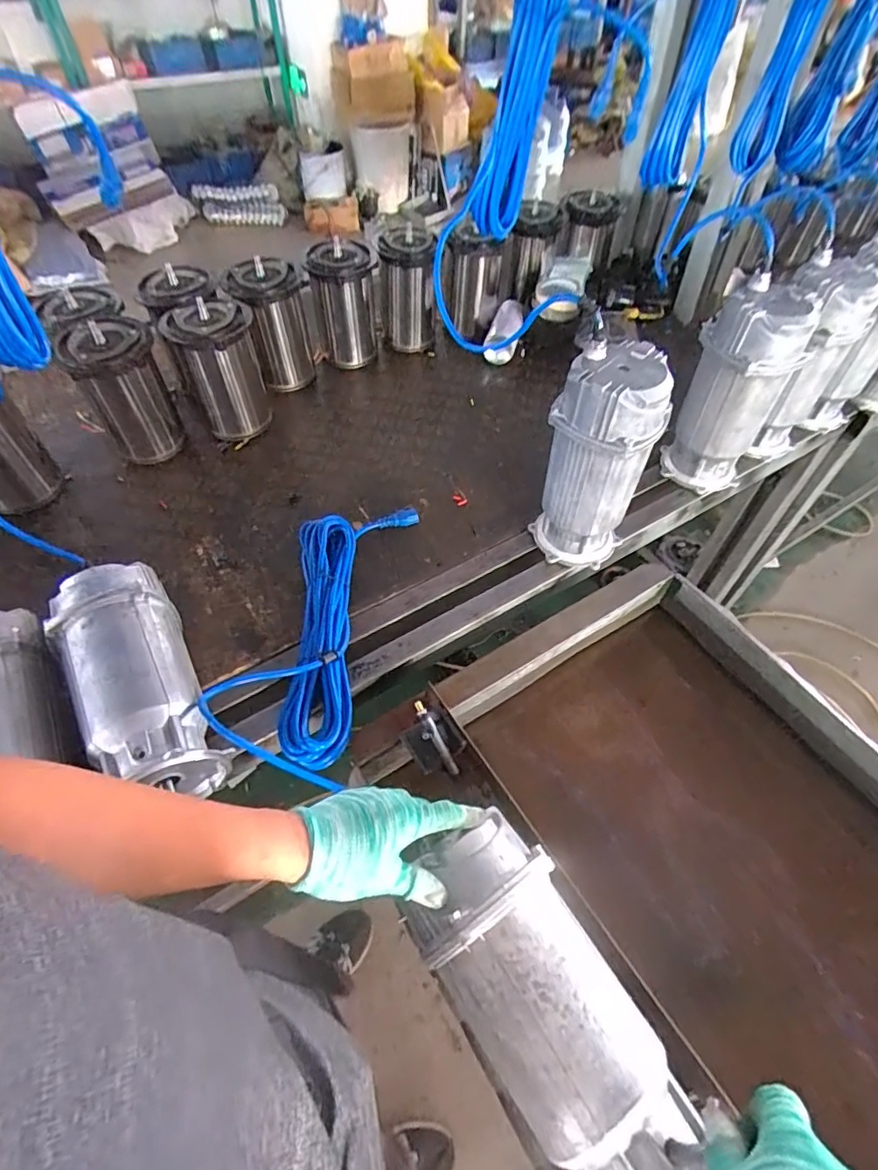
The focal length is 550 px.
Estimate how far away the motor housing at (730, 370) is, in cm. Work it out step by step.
Endpoints: (791, 284), (670, 479)
Physical size ~ 36.2 cm
Size in pixels = sqrt((791 - 670)**2 + (479 - 284)**2) = 229 px
Distance = focal length * physical size / size in pixels = 550 * 36.2 / 229 = 86.9 cm
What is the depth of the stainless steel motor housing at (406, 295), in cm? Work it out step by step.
Endpoints: (406, 220), (406, 354)
Physical size ~ 27.7 cm
Size in pixels = 354 - 220 = 134 px
Distance = focal length * physical size / size in pixels = 550 * 27.7 / 134 = 113.7 cm
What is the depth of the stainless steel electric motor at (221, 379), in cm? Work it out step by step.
Endpoints: (195, 299), (258, 437)
Physical size ~ 26.6 cm
Size in pixels = sqrt((258 - 195)**2 + (437 - 299)**2) = 152 px
Distance = focal length * physical size / size in pixels = 550 * 26.6 / 152 = 96.2 cm
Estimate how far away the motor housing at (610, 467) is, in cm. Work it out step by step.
Endpoints: (646, 341), (549, 561)
Physical size ~ 33.1 cm
Size in pixels = sqrt((646 - 549)**2 + (561 - 341)**2) = 240 px
Distance = focal length * physical size / size in pixels = 550 * 33.1 / 240 = 75.9 cm
